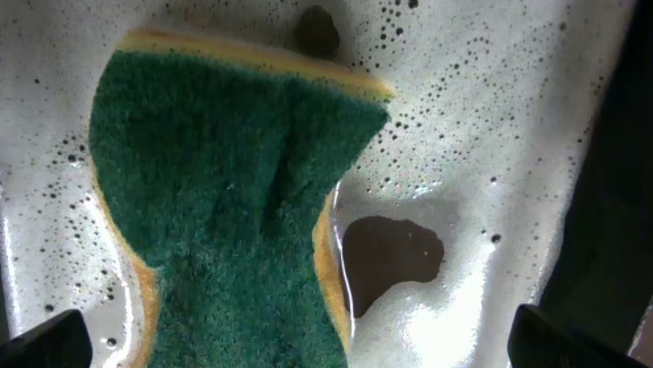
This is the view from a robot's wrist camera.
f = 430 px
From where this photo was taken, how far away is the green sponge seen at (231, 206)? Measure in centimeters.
approximately 9.7 cm
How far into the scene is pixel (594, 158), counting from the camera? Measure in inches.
approximately 5.5 in
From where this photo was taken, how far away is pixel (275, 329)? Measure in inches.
approximately 4.4 in
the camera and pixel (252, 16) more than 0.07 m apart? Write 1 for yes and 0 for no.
1
